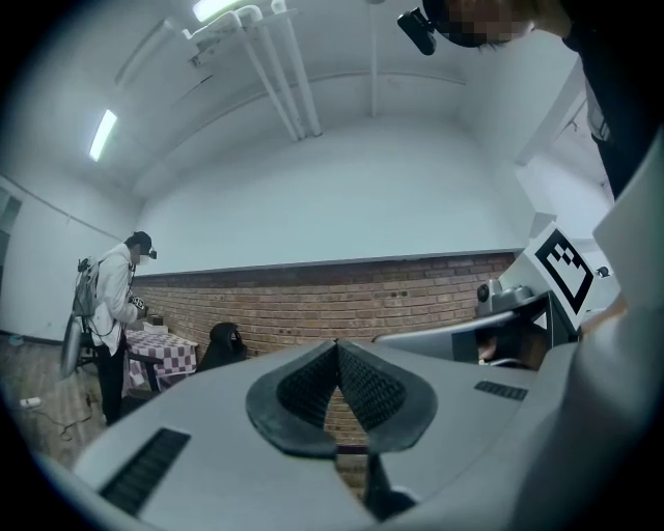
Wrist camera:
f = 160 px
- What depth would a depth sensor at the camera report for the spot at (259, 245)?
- Roughly 108.2 cm
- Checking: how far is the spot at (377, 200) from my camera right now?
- Roughly 102.8 cm
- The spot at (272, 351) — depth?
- Roughly 99.4 cm
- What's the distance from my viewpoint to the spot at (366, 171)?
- Roughly 111.0 cm
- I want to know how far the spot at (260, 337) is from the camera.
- Roughly 103.2 cm
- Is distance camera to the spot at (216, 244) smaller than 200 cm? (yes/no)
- Yes
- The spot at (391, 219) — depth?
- Roughly 97.7 cm
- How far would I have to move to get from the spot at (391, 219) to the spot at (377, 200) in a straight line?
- Roughly 17.5 cm
